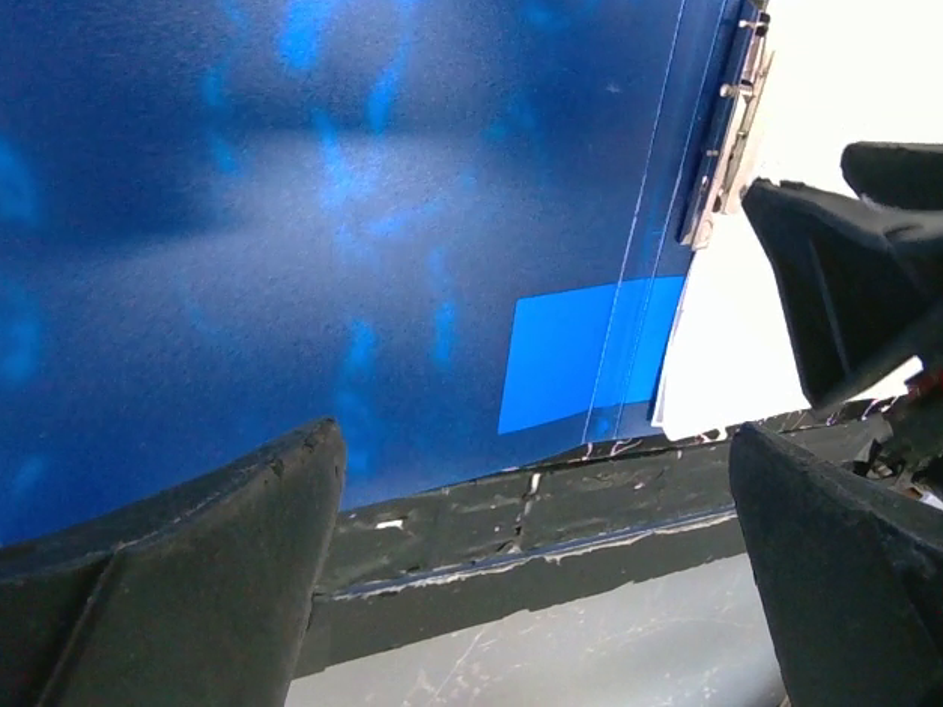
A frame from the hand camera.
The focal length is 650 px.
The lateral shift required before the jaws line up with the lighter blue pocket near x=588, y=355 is 2.3 centimetres to the right.
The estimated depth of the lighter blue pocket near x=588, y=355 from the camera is 30.5 centimetres.
